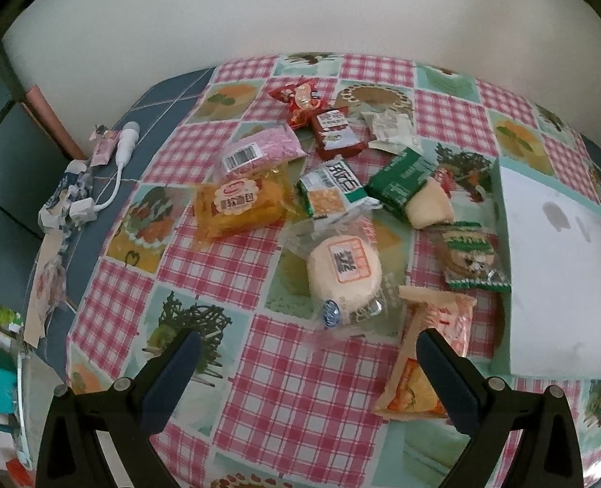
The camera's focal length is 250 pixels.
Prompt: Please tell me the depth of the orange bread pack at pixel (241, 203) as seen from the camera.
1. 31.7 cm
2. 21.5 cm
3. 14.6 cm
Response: 2.

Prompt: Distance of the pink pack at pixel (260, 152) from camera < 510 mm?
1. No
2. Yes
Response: 2.

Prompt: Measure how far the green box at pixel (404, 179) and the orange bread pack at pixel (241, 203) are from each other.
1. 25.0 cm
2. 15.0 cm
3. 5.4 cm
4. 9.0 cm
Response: 2.

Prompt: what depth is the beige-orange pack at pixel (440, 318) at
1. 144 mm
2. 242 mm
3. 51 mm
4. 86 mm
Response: 1.

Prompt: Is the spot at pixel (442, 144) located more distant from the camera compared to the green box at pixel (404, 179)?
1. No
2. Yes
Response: 2.

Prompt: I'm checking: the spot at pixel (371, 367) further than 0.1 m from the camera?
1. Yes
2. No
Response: 1.

